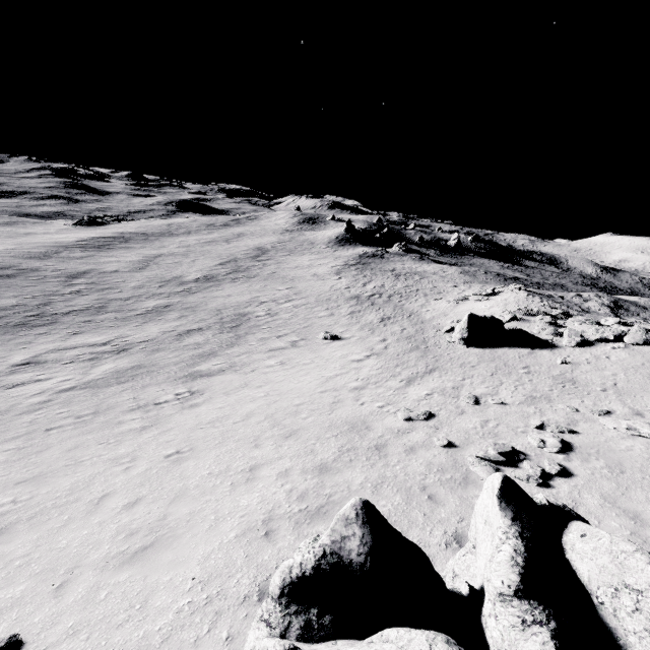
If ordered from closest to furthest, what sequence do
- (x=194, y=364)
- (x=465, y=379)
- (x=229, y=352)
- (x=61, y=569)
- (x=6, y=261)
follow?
(x=61, y=569) → (x=465, y=379) → (x=194, y=364) → (x=229, y=352) → (x=6, y=261)

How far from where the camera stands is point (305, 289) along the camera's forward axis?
135 feet

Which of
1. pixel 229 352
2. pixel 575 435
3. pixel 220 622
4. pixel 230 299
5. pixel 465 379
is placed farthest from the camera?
pixel 230 299

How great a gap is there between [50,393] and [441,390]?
20439 millimetres

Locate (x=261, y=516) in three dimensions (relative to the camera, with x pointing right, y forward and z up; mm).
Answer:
(-1570, 8039, -4736)

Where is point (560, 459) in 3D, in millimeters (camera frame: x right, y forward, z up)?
(7042, 9734, -4031)

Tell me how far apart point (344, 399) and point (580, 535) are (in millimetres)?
11094

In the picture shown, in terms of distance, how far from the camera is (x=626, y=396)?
1416 centimetres

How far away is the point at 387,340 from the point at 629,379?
1351cm

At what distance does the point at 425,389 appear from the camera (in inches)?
631

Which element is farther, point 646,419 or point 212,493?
point 646,419

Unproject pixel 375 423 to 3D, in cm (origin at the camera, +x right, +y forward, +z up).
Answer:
(199, 1284, -387)

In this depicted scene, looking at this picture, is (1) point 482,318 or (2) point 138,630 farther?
(1) point 482,318

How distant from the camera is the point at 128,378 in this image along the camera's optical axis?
1928 centimetres

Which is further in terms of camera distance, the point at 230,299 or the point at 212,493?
the point at 230,299

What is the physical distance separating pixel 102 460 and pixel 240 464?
5017 millimetres

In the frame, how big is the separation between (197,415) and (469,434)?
36.3 feet

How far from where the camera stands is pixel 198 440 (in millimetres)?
12133

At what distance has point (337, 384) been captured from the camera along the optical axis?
682 inches

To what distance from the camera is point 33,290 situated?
113 feet

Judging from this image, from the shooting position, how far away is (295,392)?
53.8 feet

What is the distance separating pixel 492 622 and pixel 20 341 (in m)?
31.5

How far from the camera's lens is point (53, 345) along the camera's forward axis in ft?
78.2
